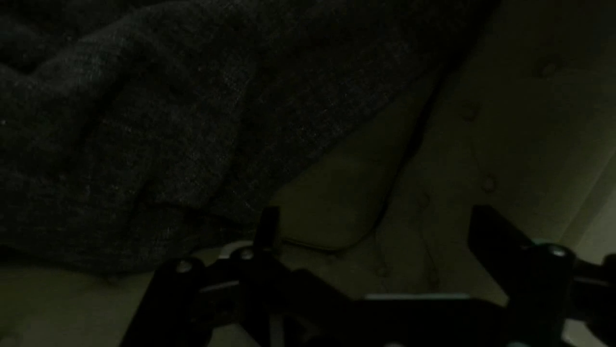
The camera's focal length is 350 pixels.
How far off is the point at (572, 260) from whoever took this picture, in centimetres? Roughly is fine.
11
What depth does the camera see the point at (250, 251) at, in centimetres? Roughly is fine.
12
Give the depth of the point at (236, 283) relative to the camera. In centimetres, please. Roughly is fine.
11
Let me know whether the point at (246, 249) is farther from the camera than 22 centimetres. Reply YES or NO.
NO
